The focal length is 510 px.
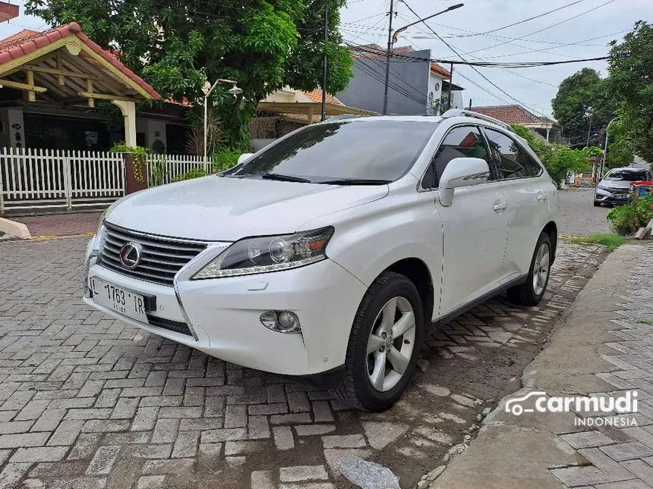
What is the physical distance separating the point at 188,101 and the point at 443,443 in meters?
13.6

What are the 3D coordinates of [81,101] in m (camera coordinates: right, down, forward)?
(-6.66, -3.88, 13.79)

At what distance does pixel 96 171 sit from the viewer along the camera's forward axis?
470 inches

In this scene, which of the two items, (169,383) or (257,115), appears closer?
(169,383)

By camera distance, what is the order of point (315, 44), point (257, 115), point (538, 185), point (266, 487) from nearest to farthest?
point (266, 487), point (538, 185), point (315, 44), point (257, 115)

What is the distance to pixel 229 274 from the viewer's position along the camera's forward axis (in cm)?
239

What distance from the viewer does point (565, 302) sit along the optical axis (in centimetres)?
535

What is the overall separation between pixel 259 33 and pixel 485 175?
35.4ft

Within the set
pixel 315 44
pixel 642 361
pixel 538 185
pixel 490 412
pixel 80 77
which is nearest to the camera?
pixel 490 412

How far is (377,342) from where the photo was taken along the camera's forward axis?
8.95 ft

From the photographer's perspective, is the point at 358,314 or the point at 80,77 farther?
the point at 80,77

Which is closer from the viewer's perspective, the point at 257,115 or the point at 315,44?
the point at 315,44

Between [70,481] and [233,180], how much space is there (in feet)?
6.66

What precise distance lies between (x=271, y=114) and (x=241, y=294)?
22.0 metres

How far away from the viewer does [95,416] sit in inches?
108

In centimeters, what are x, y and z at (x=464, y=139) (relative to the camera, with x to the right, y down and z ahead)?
(103, -79, 380)

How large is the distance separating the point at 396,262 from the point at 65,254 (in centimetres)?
577

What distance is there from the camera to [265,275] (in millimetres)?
2348

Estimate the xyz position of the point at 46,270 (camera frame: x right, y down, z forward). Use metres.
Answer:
(-3.32, 0.31, 6.01)

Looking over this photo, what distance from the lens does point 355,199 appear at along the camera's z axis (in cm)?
268

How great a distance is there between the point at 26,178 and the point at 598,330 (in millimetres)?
11091

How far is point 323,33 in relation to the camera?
53.5 feet

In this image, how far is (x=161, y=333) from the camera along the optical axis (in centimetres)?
266
